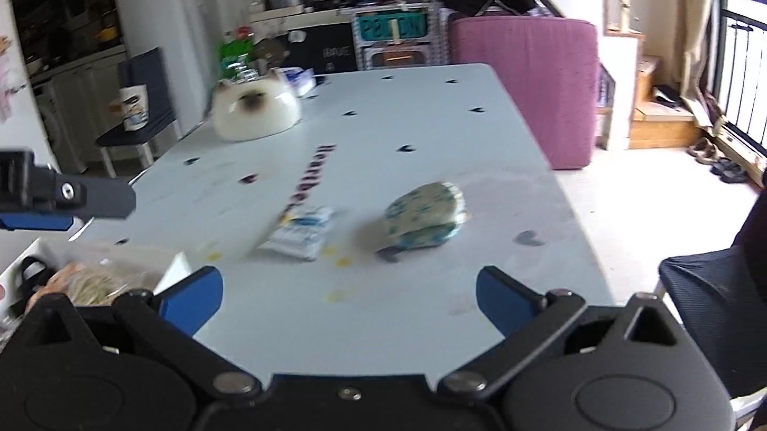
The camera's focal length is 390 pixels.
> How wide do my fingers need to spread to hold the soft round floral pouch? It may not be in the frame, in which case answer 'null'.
8.9 centimetres
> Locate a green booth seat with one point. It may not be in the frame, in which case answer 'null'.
null
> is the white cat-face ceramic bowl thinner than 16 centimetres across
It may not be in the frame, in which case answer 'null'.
yes
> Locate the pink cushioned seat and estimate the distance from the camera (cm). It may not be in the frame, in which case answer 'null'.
(x=529, y=81), 169.0 centimetres
